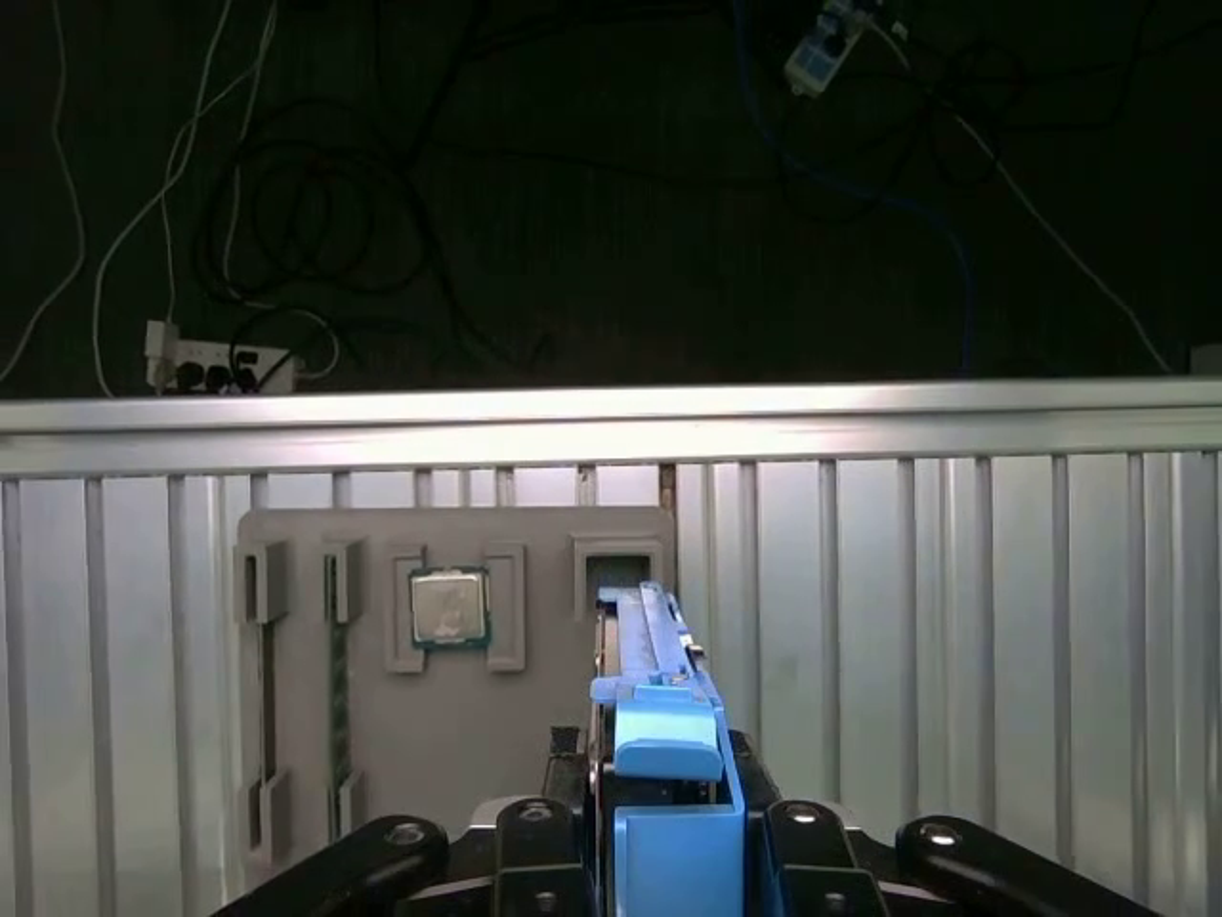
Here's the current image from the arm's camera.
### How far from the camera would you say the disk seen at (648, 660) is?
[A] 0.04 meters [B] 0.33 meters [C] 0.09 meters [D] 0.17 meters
[D] 0.17 meters

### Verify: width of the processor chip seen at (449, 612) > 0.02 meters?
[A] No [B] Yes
[B] Yes

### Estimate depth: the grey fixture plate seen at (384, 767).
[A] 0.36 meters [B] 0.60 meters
[A] 0.36 meters

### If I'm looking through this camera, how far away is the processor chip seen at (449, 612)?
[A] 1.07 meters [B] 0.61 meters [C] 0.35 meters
[C] 0.35 meters

